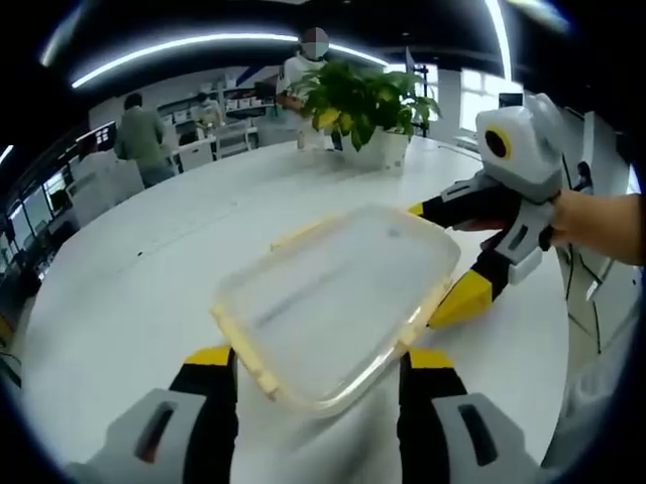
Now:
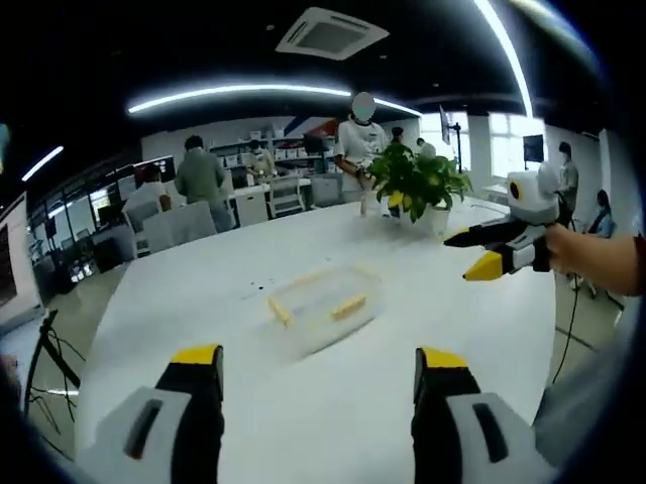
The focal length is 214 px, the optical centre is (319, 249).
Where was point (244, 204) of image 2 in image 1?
[189, 158]
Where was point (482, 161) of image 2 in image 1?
[451, 115]
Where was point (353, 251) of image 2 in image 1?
[270, 190]
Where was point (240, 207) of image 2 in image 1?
[184, 161]
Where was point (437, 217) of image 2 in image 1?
[391, 143]
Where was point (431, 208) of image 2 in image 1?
[382, 132]
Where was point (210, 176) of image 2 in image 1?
[149, 134]
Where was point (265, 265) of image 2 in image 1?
[160, 221]
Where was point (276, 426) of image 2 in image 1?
out of view
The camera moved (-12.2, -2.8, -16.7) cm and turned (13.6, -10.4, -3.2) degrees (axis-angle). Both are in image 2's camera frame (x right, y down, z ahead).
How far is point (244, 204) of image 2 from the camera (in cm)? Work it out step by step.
Match in image 1: (189, 158)
Lens distortion: too large to triangulate
Depth ≈ 277.4 cm
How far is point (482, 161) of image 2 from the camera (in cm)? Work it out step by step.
Match in image 1: (451, 115)
Lens distortion: too large to triangulate
Depth ≈ 366.9 cm
